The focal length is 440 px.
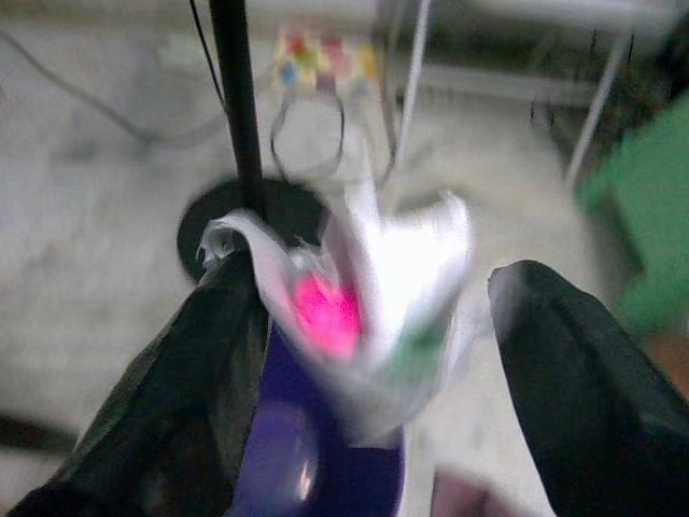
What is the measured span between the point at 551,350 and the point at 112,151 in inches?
37.01

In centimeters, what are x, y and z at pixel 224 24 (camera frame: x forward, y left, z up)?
(43.7, 12.0, 23.4)

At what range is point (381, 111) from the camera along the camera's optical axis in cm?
96.1

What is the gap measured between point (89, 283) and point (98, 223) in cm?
11.8

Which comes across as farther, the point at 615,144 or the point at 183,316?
the point at 615,144

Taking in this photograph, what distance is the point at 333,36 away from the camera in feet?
3.507

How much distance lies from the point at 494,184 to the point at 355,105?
13.61 inches

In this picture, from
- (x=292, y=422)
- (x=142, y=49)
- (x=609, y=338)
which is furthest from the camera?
(x=142, y=49)

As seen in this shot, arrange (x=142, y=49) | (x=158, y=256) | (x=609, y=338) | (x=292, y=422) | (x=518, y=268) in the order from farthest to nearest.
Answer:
(x=142, y=49), (x=158, y=256), (x=292, y=422), (x=518, y=268), (x=609, y=338)

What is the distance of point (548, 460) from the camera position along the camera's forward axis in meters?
0.073

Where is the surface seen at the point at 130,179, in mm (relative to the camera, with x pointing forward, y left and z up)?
(825, 404, 147)

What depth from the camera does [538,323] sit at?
0.254ft

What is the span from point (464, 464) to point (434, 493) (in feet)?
0.206

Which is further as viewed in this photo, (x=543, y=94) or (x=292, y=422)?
(x=543, y=94)

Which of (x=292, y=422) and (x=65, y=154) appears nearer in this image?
(x=292, y=422)

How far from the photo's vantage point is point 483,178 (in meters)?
0.901

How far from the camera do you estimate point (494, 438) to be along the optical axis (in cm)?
67.2

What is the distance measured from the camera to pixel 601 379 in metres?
0.062

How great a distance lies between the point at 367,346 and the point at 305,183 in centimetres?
78.4

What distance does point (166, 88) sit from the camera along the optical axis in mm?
931

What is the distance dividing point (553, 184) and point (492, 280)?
36.92 inches

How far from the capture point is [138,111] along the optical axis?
89.6cm

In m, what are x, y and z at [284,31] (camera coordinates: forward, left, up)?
(1.060, 0.145, 0.549)
